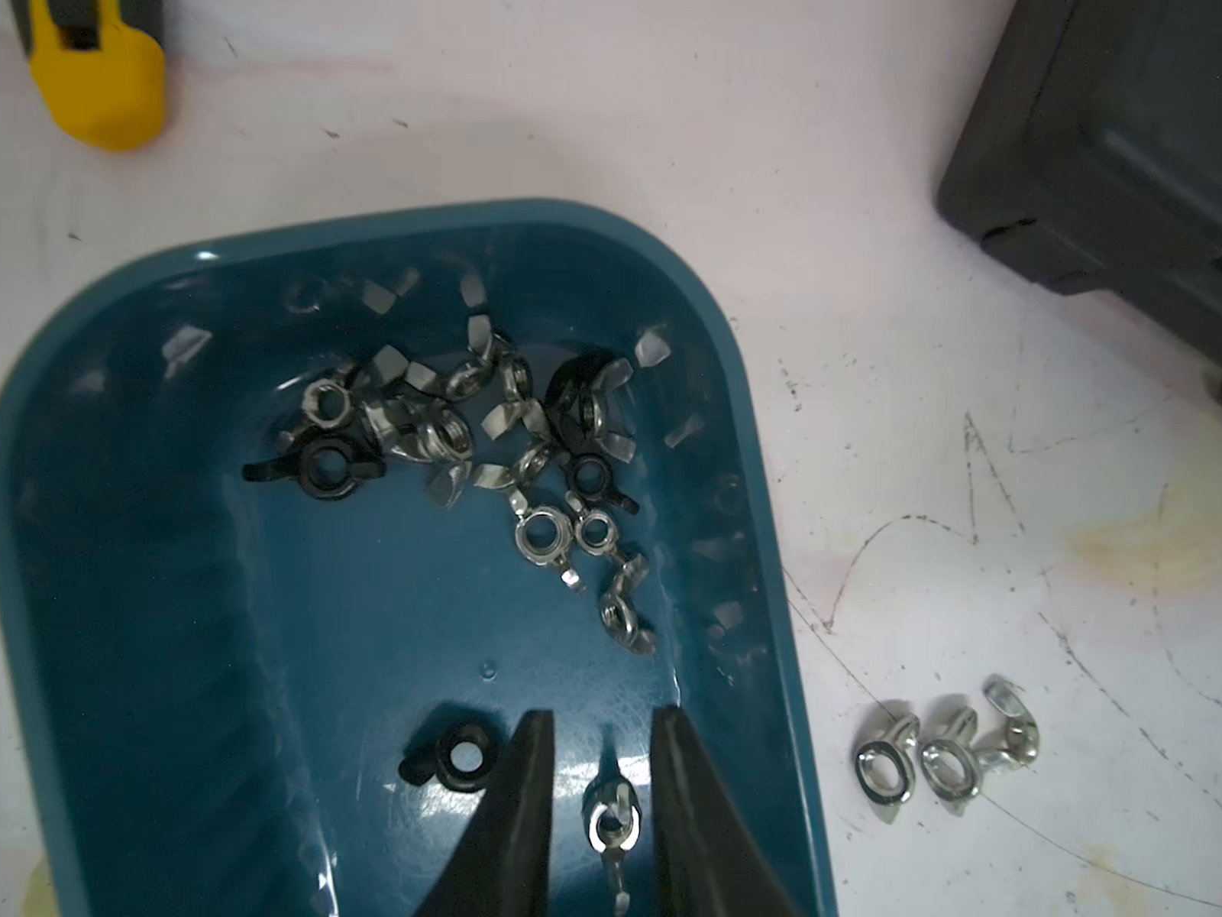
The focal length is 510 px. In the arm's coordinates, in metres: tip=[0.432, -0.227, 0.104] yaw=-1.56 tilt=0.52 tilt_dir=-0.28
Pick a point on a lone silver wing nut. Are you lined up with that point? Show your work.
Lone silver wing nut: pixel (613, 822)
Where the gripper would land: (564, 607)
Offset right in the picture ≈ 0.017 m
Offset up in the picture ≈ -0.075 m
Picture right, in the arm's axes = (cos(yaw), sin(yaw)) = (cos(-1.56), sin(-1.56)) = (0.011, -1.000)
Picture up, in the arm's axes = (-sin(yaw), cos(yaw)) = (1.000, 0.011)
Move = offset right * picture right + offset up * picture up = 0.017 * (0.011, -1.000) + (-0.075) * (1.000, 0.011) = (-0.075, -0.018) m
Goal = tip + move = (0.432, -0.227) + (-0.075, -0.018) = (0.357, -0.245) m
Length of the move = sqrt((-0.075)^2 + (-0.018)^2) = 0.077 m
Lined up (within 0.02 m)? 0.077 >= 0.02, so no
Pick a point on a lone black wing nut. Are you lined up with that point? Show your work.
Lone black wing nut: pixel (462, 755)
Where the gripper would land: (564, 607)
Offset right in the picture ≈ -0.035 m
Offset up in the picture ≈ -0.045 m
Picture right, in the arm's axes = (cos(yaw), sin(yaw)) = (cos(-1.56), sin(-1.56)) = (0.011, -1.000)
Picture up, in the arm's axes = (-sin(yaw), cos(yaw)) = (1.000, 0.011)
Move = offset right * picture right + offset up * picture up = -0.035 * (0.011, -1.000) + (-0.045) * (1.000, 0.011) = (-0.045, 0.035) m
Goal = tip + move = (0.432, -0.227) + (-0.045, 0.035) = (0.387, -0.192) m
Length of the move = sqrt((-0.045)^2 + 0.035^2) = 0.057 m
Lined up (within 0.02 m)? 0.057 >= 0.02, so no
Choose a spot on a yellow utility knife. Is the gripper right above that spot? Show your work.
Yellow utility knife: pixel (98, 79)
Where the gripper would land: (564, 607)
Offset right in the picture ≈ -0.133 m
Offset up in the picture ≈ 0.151 m
Picture right, in the arm's axes = (cos(yaw), sin(yaw)) = (cos(-1.56), sin(-1.56)) = (0.011, -1.000)
Picture up, in the arm's axes = (-sin(yaw), cos(yaw)) = (1.000, 0.011)
Move = offset right * picture right + offset up * picture up = -0.133 * (0.011, -1.000) + 0.151 * (1.000, 0.011) = (0.150, 0.135) m
Goal = tip + move = (0.432, -0.227) + (0.150, 0.135) = (0.582, -0.092) m
Length of the move = sqrt(0.150^2 + 0.135^2) = 0.202 m
Lined up (within 0.02 m)? 0.202 >= 0.02, so no
